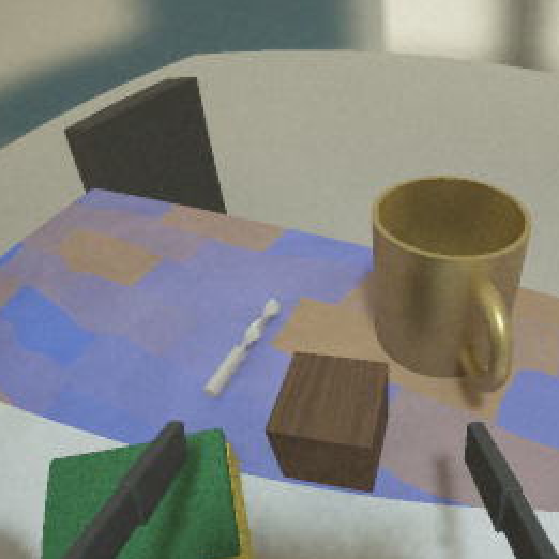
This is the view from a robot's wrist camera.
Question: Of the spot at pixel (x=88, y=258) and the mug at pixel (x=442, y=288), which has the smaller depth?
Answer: Between the spot at pixel (x=88, y=258) and the mug at pixel (x=442, y=288), the one that comes first in depth is the mug at pixel (x=442, y=288).

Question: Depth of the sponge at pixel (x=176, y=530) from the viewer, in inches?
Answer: Looking through the camera, the sponge at pixel (x=176, y=530) is about 6.0 inches away.

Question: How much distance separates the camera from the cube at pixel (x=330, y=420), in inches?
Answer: The distance between the lens and the cube at pixel (x=330, y=420) is 6.7 inches.

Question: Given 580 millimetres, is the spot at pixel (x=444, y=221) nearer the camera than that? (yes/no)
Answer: Yes

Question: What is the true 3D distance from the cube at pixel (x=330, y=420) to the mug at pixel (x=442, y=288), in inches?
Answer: From the cube at pixel (x=330, y=420) to the mug at pixel (x=442, y=288) it is 2.9 inches.

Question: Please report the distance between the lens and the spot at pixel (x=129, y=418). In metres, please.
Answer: The distance from the camera to the spot at pixel (x=129, y=418) is 0.239 metres.

